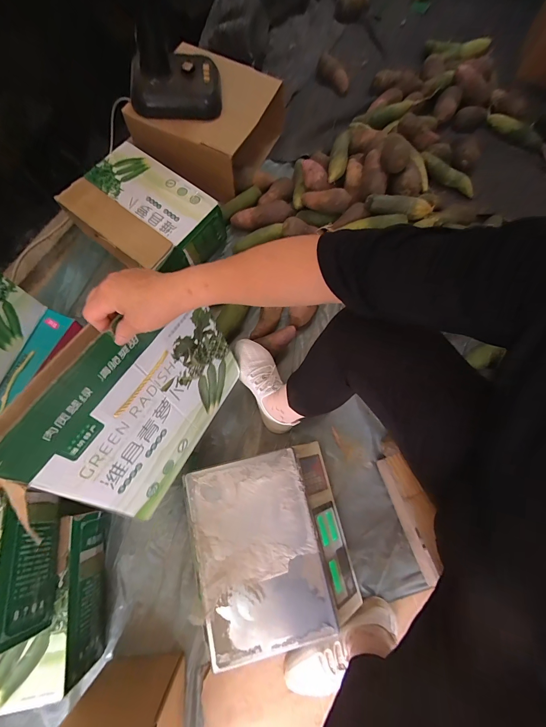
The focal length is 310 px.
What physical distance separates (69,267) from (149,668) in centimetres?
95.3

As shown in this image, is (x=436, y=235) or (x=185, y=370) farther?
(x=185, y=370)

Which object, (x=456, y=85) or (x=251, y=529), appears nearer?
(x=251, y=529)

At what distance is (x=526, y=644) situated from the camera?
375 millimetres

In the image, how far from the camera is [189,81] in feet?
2.813

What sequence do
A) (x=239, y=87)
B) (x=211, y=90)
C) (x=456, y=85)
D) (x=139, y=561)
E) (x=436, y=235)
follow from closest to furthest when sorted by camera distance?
(x=436, y=235) < (x=139, y=561) < (x=211, y=90) < (x=239, y=87) < (x=456, y=85)

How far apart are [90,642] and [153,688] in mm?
149

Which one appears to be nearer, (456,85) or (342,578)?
(342,578)

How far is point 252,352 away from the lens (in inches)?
28.61

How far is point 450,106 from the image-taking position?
111.9 centimetres

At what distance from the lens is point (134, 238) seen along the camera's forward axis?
0.794 meters

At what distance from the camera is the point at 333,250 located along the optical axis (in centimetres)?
30.4

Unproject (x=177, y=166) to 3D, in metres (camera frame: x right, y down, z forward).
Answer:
(-0.304, -0.629, 0.985)

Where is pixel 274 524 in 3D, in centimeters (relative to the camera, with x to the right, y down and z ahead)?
(0.2, 31.5, 60.6)

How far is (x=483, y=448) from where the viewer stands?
0.428 metres

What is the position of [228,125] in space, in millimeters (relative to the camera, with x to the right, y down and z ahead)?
(-147, -780, 1013)

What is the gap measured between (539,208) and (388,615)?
1.335 m

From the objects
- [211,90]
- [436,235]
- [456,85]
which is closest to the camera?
[436,235]

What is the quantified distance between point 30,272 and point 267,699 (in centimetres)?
116.8

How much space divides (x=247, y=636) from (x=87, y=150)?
1296 mm

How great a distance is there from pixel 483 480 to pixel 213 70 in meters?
1.196

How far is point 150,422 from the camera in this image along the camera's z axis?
0.506 metres

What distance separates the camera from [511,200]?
105.9 cm
